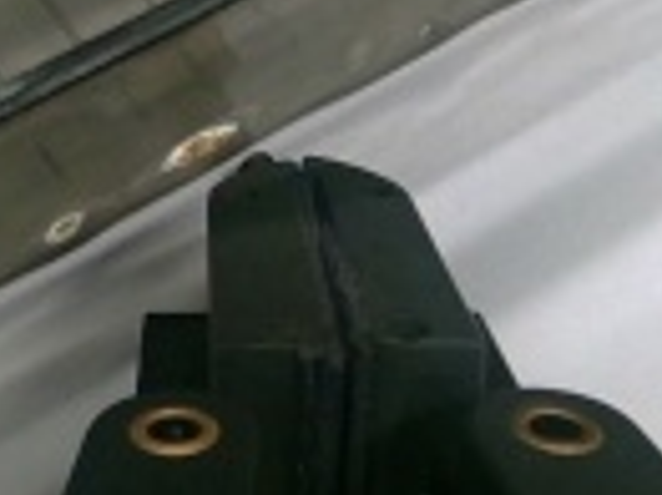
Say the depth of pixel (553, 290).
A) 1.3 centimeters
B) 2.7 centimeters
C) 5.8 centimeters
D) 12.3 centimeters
D) 12.3 centimeters

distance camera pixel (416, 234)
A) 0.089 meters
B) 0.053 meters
A) 0.089 meters

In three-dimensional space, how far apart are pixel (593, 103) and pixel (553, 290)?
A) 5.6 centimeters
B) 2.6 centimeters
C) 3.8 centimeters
B) 2.6 centimeters

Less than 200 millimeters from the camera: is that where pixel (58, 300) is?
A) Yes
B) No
A) Yes

